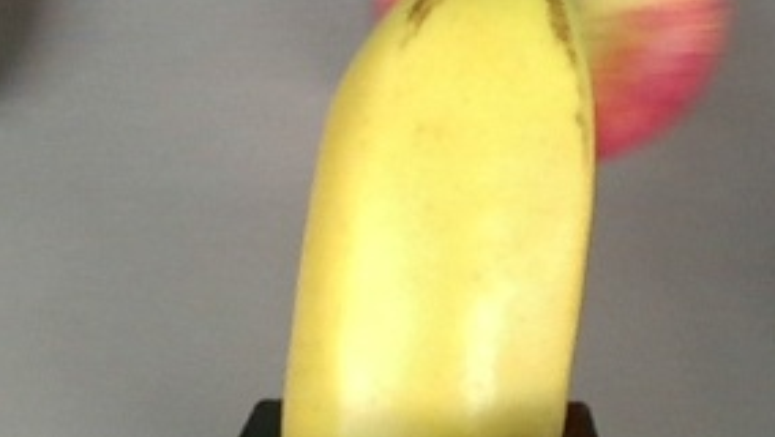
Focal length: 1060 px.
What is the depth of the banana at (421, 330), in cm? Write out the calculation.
Physical size ≈ 3.5 cm
Opposite edges: (295, 316), (571, 347)
Apparent size = √((571 − 295)² + (347 − 316)²) = 278 px
Depth = focal length × physical size / apparent size = 1060 × 3.5 / 278 = 13.3 cm
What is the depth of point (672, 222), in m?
0.277
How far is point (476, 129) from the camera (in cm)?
12.4
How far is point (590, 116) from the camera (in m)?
0.130
